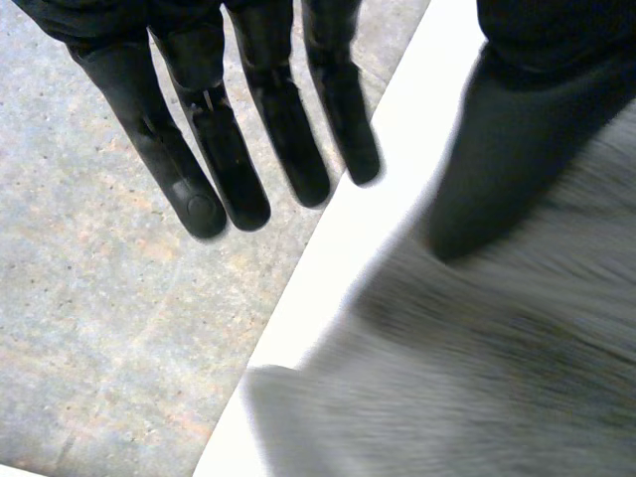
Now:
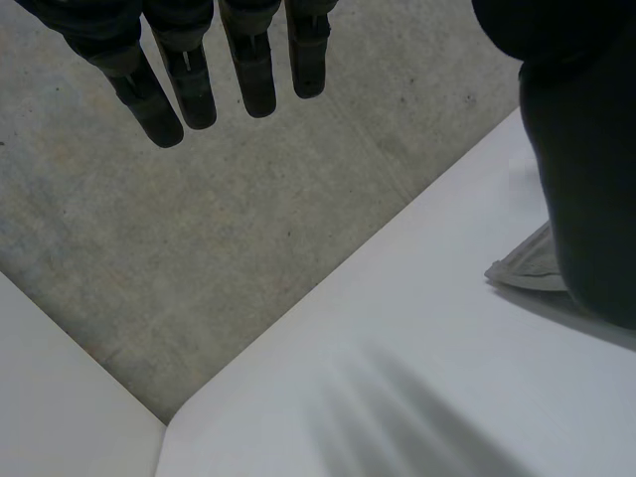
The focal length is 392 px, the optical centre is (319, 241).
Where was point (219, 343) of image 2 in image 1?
[208, 374]
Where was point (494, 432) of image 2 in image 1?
out of view
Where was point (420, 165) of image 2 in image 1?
[381, 33]
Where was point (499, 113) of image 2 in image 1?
out of view
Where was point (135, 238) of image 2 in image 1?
[21, 280]
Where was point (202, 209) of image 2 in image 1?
[102, 201]
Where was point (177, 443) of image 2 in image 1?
out of view
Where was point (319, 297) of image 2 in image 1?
[316, 258]
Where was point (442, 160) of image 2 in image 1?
[406, 17]
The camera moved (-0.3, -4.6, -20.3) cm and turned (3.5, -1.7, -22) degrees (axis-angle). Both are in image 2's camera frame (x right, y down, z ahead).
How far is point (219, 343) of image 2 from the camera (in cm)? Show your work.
Match in image 1: (208, 374)
Lens distortion: small
With the camera's turn undone = (208, 374) rotated by (-3.5, 1.7, 22) degrees = (172, 349)
Shift in x = 172 - 219 = -47 px
Pixels from centre = 172 - 319 = -147 px
Depth = (focal length * move right - pixels from centre * move ahead) / shift = (392 * (-0.3) - (-147) * (-20.3)) / (-47) = (-117.6 - 2984.1) / (-47) = -3101.7 / (-47) = 66.0 cm
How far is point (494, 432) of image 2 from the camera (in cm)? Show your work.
Match in image 1: out of view, so can't triangulate
Depth by eye ≈ 23.8 cm
